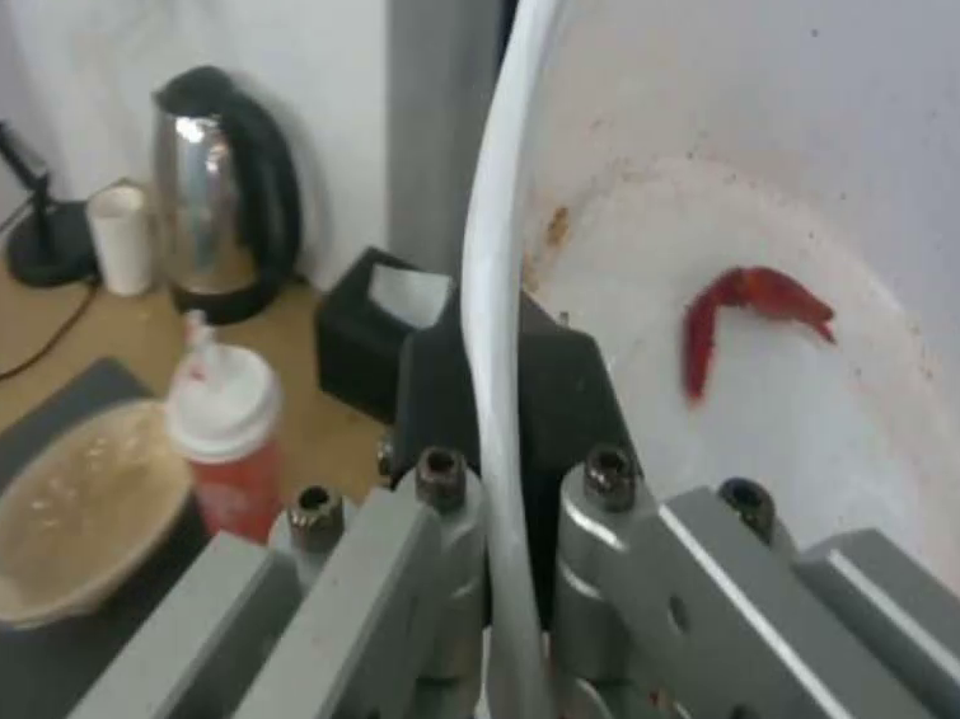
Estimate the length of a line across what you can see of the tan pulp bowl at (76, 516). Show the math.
Real size ≈ 13.4 cm
Edges: (26, 466), (132, 572)
Size in the image = √((132 - 26)² + (572 - 466)²) = 150 px
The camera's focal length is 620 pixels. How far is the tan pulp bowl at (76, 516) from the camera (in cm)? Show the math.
Distance = focal length × real size / size in the image = 620 × 13.4 / 150 = 55.4 cm
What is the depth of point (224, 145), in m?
0.733
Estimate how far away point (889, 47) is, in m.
0.182
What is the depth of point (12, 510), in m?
0.552
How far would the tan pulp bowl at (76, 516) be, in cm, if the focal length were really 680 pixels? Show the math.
Distance = focal length × real size / size in the image = 680 × 13.4 / 150 = 60.7 cm
